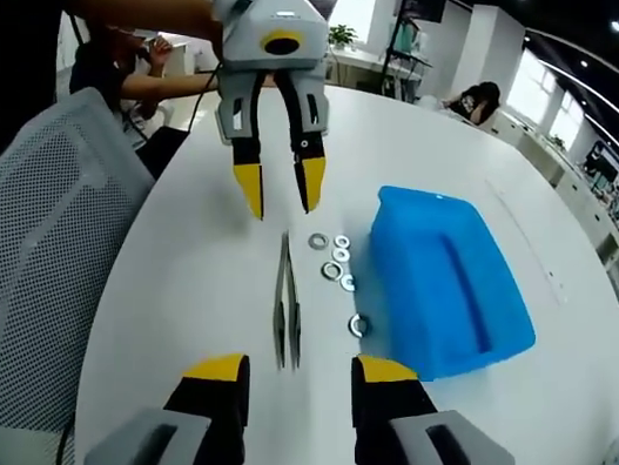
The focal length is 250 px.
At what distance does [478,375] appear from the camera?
0.505 feet

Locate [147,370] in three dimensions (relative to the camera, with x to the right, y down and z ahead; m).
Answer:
(-0.113, 0.095, 0.126)

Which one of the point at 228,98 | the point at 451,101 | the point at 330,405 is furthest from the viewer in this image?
the point at 451,101

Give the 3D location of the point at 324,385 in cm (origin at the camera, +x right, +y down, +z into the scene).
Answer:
(1.1, 10.3, 14.4)

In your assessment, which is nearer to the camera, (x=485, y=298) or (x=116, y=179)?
(x=485, y=298)

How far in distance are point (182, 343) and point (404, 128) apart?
0.568 metres

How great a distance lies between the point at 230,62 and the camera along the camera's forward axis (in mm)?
144

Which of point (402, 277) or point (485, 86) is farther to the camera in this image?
point (485, 86)

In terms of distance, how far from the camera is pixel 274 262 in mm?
209

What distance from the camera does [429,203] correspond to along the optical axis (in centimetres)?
23.0

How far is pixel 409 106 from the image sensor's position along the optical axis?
686mm

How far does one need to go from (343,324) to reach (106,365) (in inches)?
7.45

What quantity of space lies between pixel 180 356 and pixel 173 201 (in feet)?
0.556

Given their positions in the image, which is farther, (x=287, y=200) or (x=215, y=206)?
(x=287, y=200)

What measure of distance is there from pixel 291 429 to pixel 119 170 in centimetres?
29.8

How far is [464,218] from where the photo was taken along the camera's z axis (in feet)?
0.779

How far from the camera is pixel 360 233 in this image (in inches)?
9.80

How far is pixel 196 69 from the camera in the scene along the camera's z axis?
349.1 centimetres

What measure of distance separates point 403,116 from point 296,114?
514 mm

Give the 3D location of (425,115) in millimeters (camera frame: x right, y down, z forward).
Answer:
(361, -367, 652)

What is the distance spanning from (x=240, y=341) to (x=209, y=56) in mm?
4851

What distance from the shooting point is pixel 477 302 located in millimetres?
200

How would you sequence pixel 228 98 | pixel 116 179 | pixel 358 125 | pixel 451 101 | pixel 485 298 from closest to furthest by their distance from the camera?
1. pixel 228 98
2. pixel 485 298
3. pixel 116 179
4. pixel 358 125
5. pixel 451 101
